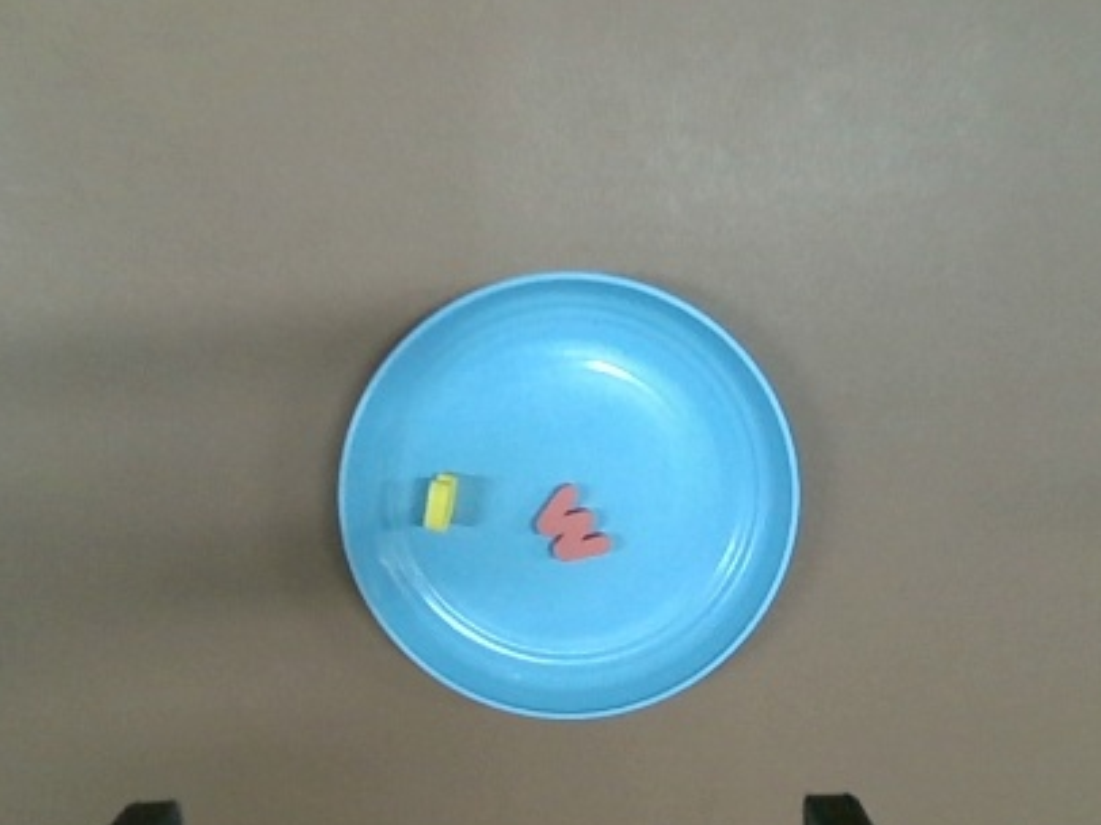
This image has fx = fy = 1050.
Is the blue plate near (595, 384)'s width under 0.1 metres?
no
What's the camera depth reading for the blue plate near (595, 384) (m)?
approx. 0.461 metres
